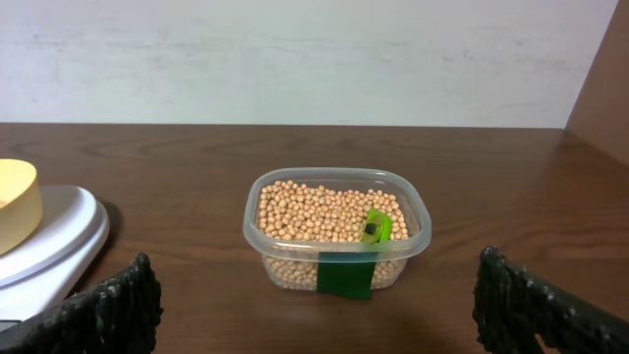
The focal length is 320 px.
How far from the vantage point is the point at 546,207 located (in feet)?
1.343

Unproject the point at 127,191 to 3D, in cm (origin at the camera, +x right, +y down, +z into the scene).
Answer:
(-24.2, 2.1, 41.7)

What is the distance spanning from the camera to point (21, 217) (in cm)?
26.5

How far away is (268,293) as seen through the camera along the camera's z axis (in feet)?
0.944

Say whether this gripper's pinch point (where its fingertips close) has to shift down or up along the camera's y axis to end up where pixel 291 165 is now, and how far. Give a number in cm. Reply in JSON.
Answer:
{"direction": "up", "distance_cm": 4.9}

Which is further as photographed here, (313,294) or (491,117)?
(491,117)

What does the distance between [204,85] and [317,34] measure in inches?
8.50

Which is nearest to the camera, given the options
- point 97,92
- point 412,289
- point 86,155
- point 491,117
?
point 412,289

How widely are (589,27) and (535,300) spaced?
70.2cm

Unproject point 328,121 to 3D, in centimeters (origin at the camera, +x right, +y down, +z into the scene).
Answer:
(3.3, -10.3, 61.1)

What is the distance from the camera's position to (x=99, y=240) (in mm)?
310

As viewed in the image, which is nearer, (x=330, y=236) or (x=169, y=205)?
(x=330, y=236)

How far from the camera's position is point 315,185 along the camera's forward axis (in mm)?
330

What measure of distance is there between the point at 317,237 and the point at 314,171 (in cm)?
7.6

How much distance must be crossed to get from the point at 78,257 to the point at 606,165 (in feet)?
2.397

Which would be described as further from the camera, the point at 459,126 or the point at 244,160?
the point at 459,126

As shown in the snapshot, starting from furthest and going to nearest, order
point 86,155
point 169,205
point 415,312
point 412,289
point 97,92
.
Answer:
point 97,92, point 86,155, point 169,205, point 412,289, point 415,312

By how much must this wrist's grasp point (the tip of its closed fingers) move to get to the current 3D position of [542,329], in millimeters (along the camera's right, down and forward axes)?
(46, -4, -31)

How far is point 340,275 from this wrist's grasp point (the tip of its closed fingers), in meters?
0.177

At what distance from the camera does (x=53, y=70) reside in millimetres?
540

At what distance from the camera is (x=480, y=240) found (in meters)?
0.353

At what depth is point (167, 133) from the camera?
574 millimetres

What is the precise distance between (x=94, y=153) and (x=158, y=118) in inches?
5.12

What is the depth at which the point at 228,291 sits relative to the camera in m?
0.288

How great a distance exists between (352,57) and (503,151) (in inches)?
12.06

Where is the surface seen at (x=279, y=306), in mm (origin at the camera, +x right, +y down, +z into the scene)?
(-28, 114, 277)

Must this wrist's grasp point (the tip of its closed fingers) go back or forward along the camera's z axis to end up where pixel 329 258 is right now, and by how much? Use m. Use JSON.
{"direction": "forward", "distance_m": 0.146}
